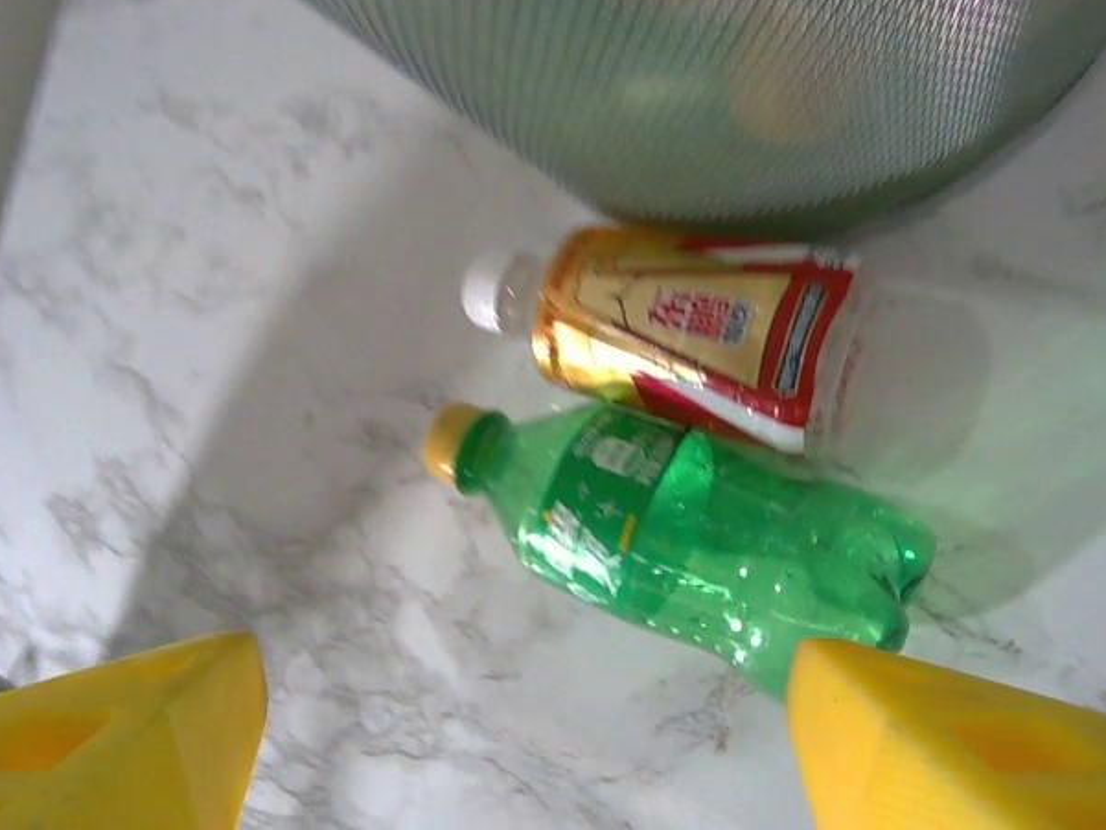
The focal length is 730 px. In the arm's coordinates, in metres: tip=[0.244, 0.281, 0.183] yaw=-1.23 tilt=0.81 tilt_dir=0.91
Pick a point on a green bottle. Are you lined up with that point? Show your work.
Green bottle: at (716, 530)
Where the gripper would land if lowered straight down: (741, 617)
Error right in the picture ≈ -0.007 m
Error up in the picture ≈ 0.023 m
Picture right, in the arm's axes = (cos(yaw), sin(yaw)) = (cos(-1.23), sin(-1.23)) = (0.334, -0.942)
Picture up, in the arm's axes = (-sin(yaw), cos(yaw)) = (0.942, 0.334)
Move = error right × picture right + error up × picture up = -0.007 × (0.334, -0.942) + 0.023 × (0.942, 0.334) = (0.019, 0.014) m
New position = tip + move = (0.244, 0.281) + (0.019, 0.014) = (0.263, 0.295) m
Distance to move = √(0.019² + 0.014²) = 0.024 m
Lined up (within 0.02 m)? 0.024 ≥ 0.02, so no
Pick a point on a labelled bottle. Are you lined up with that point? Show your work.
Labelled bottle: at (702, 339)
Where the gripper would land if lowered straight down: (741, 617)
Error right in the picture ≈ -0.005 m
Error up in the picture ≈ 0.075 m
Picture right, in the arm's axes = (cos(yaw), sin(yaw)) = (cos(-1.23), sin(-1.23)) = (0.334, -0.942)
Picture up, in the arm's axes = (-sin(yaw), cos(yaw)) = (0.942, 0.334)
Move = error right × picture right + error up × picture up = -0.005 × (0.334, -0.942) + 0.075 × (0.942, 0.334) = (0.069, 0.030) m
New position = tip + move = (0.244, 0.281) + (0.069, 0.030) = (0.313, 0.311) m
Distance to move = √(0.069² + 0.030²) = 0.075 m
Lined up (within 0.02 m)? 0.075 ≥ 0.02, so no
